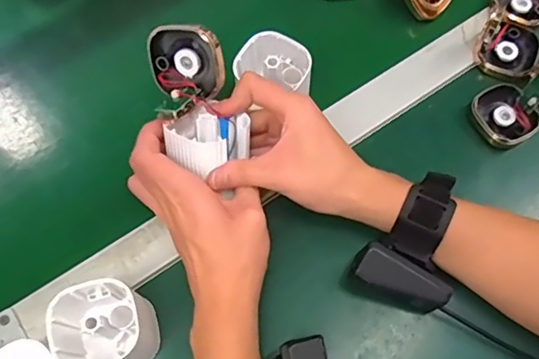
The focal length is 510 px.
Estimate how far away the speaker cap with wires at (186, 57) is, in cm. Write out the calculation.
Opposite edges: (149, 61), (224, 61)
True span ≈ 5.4 cm
Span in the image = 224 − 149 = 75 px
Depth = focal length × true span / span in the image = 510 × 5.4 / 75 = 36.7 cm
